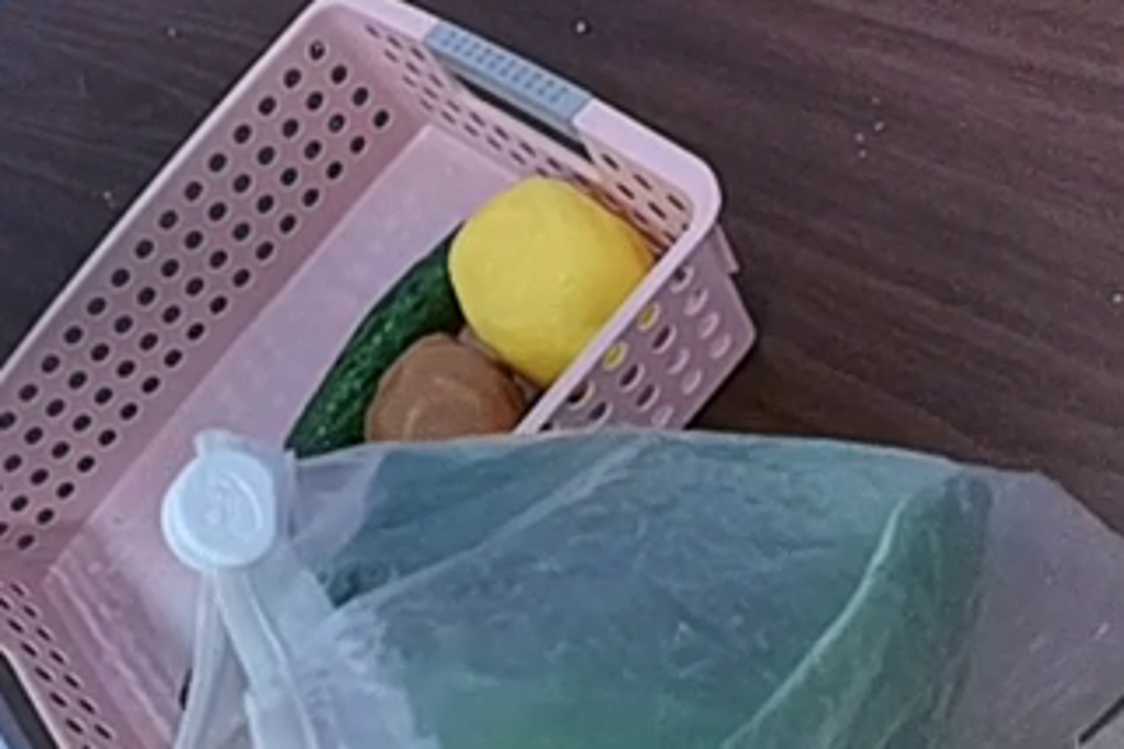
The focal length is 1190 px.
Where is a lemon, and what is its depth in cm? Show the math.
Pixel: (547, 264)
Endpoints: (477, 334), (604, 208)
Size in pixels = √((604 - 477)² + (334 - 208)²) = 179 px
Physical size ≈ 5.7 cm
Depth = focal length × physical size / size in pixels = 1190 × 5.7 / 179 = 37.9 cm
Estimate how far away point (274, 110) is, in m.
0.449
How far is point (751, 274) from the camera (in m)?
0.393
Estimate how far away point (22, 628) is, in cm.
47.2
